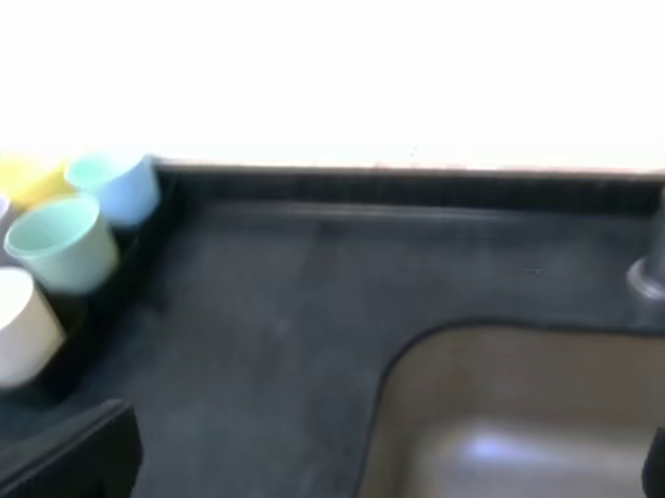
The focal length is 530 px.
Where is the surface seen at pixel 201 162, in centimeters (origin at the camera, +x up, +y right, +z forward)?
(9.4, -14.0, 59.2)

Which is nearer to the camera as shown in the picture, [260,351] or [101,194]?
[260,351]

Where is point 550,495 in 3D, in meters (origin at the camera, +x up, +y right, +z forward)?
(-0.204, 0.180, 0.409)

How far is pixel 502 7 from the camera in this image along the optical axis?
0.406 metres

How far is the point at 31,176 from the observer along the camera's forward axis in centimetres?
55.0

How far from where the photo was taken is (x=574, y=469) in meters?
0.425

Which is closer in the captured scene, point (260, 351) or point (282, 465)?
point (282, 465)

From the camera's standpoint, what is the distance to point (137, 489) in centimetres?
37.9

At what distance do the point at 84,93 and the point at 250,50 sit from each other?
0.205 m

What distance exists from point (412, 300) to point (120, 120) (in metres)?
0.375

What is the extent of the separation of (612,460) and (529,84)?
0.335 meters

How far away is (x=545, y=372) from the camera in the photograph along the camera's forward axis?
434 millimetres

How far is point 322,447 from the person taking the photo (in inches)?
14.66

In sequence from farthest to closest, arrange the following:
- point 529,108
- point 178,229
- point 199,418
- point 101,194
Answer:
1. point 178,229
2. point 101,194
3. point 529,108
4. point 199,418

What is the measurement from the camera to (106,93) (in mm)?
575

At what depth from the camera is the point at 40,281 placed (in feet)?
1.537

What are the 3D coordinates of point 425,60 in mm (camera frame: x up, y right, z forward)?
(164, 82, 452)

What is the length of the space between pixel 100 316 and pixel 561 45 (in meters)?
0.454

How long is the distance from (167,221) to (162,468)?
0.879ft

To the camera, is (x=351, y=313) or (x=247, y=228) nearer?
(x=351, y=313)

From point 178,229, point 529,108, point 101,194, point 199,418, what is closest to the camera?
point 199,418

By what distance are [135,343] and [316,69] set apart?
29.4cm

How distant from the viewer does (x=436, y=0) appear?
0.418 metres
